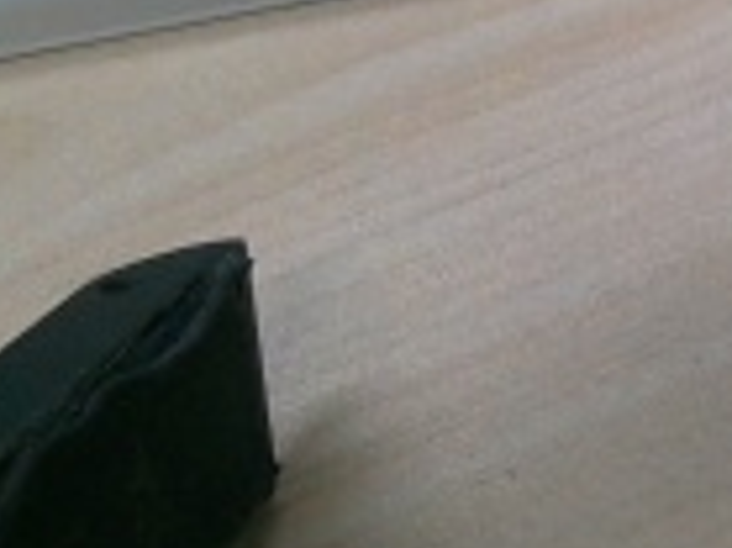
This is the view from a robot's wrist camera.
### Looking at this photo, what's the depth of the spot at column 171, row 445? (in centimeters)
8.2 cm

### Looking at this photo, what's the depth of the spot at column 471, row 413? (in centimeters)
10.6 cm

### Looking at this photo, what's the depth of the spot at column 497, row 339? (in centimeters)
10.8 cm

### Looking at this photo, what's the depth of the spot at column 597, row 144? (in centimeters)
11.5 cm

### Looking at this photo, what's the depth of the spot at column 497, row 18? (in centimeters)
12.4 cm

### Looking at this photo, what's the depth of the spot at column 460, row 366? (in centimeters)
10.8 cm

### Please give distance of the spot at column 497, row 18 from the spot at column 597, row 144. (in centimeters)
2.0 cm

